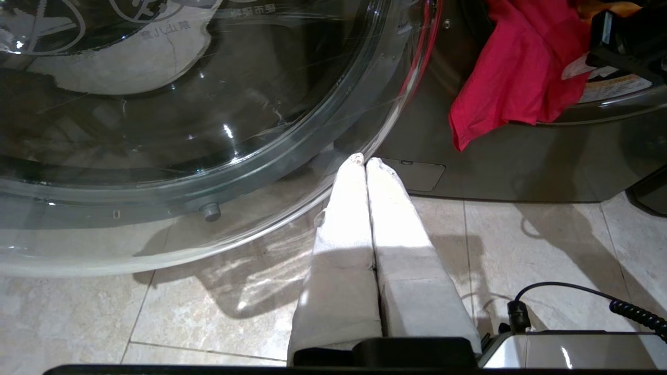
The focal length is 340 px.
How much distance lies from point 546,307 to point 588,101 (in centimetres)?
41.2

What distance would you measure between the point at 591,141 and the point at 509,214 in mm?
248

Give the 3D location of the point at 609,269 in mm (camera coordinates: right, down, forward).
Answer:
(606, 172, 727)

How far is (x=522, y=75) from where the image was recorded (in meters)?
0.479

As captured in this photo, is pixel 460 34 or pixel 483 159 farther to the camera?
pixel 483 159

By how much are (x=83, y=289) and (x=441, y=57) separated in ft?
2.713

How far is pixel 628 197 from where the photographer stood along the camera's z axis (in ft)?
2.657

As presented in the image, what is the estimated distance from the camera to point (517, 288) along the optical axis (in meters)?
0.708

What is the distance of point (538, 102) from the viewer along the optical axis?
1.638 feet

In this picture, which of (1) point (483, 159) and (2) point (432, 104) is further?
(1) point (483, 159)

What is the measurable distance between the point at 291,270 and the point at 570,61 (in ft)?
1.980

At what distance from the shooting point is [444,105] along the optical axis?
0.551 meters

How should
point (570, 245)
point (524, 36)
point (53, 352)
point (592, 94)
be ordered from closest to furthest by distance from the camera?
1. point (524, 36)
2. point (592, 94)
3. point (53, 352)
4. point (570, 245)

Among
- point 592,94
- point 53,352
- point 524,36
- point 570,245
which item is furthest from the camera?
point 570,245

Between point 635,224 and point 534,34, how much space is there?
2.033 feet

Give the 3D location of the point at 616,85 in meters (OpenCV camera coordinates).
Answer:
(0.448, -0.164, 0.524)

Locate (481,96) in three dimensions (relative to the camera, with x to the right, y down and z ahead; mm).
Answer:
(223, -139, 501)

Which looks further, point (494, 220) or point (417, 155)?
point (494, 220)

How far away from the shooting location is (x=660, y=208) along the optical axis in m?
0.758

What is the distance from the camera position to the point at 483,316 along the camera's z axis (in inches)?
26.73

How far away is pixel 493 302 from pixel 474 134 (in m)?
0.372

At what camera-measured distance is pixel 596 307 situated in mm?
686

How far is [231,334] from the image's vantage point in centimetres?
66.8
